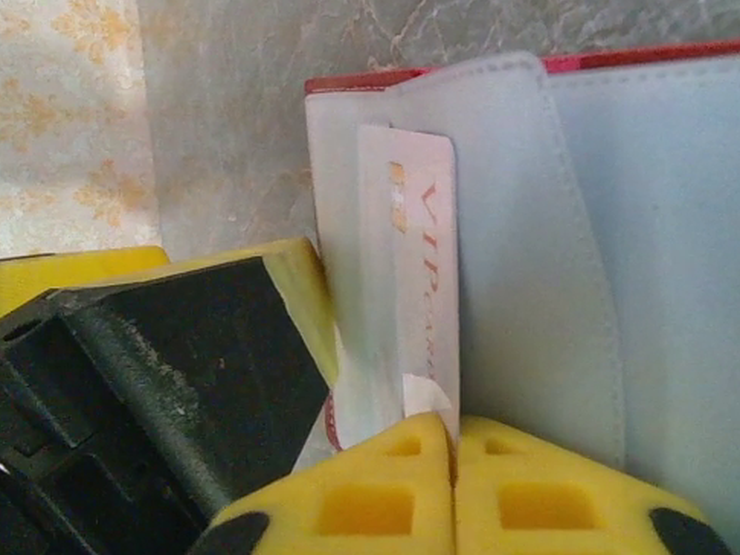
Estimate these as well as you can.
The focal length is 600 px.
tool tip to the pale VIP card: 1.7 inches.
